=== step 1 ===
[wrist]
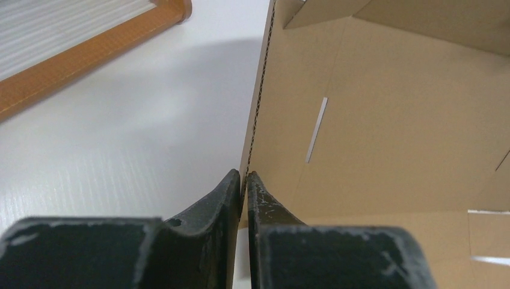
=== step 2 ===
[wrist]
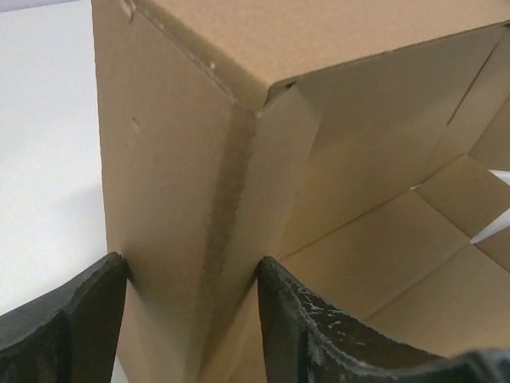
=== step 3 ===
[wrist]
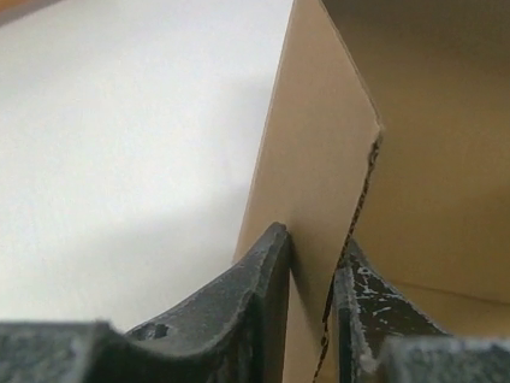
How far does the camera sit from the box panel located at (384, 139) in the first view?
228 millimeters.
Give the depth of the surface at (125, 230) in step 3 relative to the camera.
283 millimeters.
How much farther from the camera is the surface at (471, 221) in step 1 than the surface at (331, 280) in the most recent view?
146 millimeters.
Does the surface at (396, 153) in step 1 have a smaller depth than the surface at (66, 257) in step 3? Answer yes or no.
Yes.
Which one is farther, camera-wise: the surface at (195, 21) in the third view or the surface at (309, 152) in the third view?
The surface at (195, 21) in the third view.
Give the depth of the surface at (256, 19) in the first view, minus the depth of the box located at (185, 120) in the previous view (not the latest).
259 millimeters.
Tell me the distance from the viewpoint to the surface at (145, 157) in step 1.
225 millimeters.
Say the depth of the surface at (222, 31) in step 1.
316 millimeters.
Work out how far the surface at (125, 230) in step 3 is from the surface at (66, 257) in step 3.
30 millimeters.
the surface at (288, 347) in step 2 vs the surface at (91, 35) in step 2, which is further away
The surface at (91, 35) in step 2.
